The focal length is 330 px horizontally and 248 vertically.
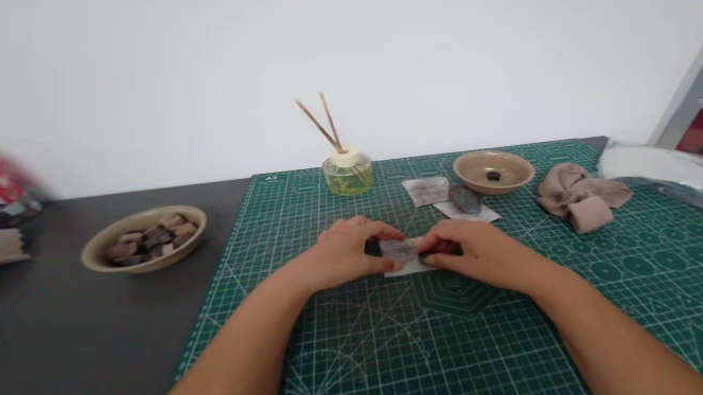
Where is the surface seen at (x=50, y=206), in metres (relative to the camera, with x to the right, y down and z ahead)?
(-0.437, 0.009, 0.591)

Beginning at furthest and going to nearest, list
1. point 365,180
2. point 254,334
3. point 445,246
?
point 365,180, point 445,246, point 254,334

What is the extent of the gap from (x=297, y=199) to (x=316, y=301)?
7.80 inches

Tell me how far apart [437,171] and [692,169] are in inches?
13.85

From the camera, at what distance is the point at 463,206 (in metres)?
0.434

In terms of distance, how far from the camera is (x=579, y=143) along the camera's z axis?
53.5cm

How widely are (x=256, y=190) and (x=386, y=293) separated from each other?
292 mm

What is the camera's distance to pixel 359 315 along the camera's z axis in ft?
1.120

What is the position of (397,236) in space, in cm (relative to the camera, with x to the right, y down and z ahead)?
(5.7, 6.0, 40.3)

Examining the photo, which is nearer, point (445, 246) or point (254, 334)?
point (254, 334)

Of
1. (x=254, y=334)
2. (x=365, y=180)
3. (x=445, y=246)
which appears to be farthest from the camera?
(x=365, y=180)

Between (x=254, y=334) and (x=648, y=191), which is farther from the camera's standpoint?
(x=648, y=191)

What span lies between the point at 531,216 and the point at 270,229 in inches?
13.25

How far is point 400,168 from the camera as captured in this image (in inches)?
21.38

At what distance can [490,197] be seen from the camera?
44.7 cm

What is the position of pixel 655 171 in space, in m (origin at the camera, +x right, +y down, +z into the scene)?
(0.417, -0.041, 0.387)

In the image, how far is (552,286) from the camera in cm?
26.9

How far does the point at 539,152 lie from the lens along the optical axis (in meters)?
0.527

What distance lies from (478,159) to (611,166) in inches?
8.28

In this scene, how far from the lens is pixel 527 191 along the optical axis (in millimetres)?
442

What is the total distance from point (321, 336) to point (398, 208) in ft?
0.678

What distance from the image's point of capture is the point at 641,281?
0.308 metres
